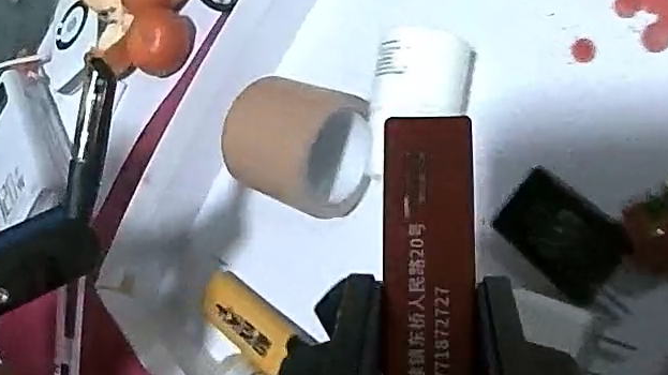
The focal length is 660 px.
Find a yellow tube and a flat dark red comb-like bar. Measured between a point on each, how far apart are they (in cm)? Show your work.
Yellow tube: at (252, 325), depth ≈ 27.4 cm
Flat dark red comb-like bar: at (426, 255), depth ≈ 10.8 cm
Difference across the image ≈ 10.2 cm
Depth difference = 27.4 − 10.8 = 16.6 cm
Straight-line distance = √(difference across the image² + depth difference²) = √(10.2² + 16.6²) = 19.5 cm
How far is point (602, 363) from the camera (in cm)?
21.3
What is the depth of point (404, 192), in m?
0.113
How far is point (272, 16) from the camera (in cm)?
32.6
